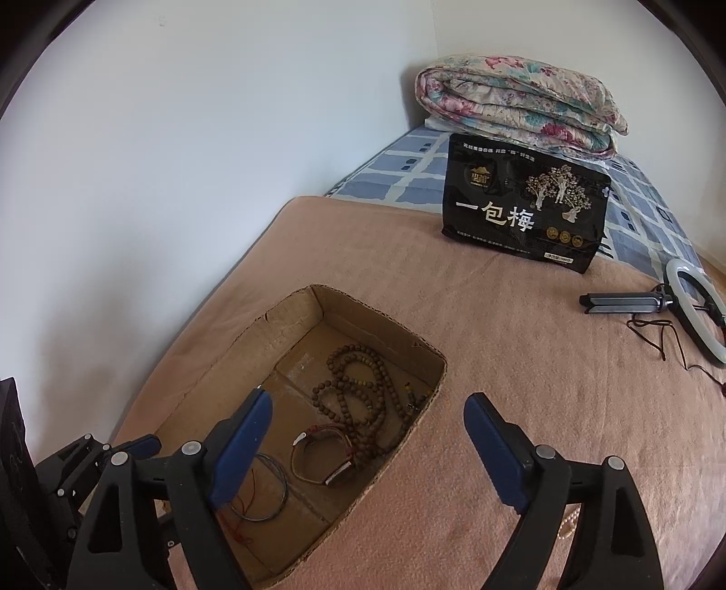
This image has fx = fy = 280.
depth check: the spot at pixel (582, 366) beyond the spot at pixel (551, 277)?

no

Need to know if the spot at pixel (330, 353) is further from the camera than the spot at pixel (220, 166).

no

Length of the straight line joining the spot at pixel (330, 353) and the spot at pixel (582, 366)? Use a full sentence.

The distance of the spot at pixel (330, 353) from the spot at pixel (582, 366) is about 28.5 cm.

Compared with the spot at pixel (310, 472), is the spot at pixel (242, 135) farther from the camera?

yes

If I'm looking through this camera, how far away is the spot at pixel (463, 489)? Use a full sentence.

The spot at pixel (463, 489) has a depth from the camera of 19.5 cm.

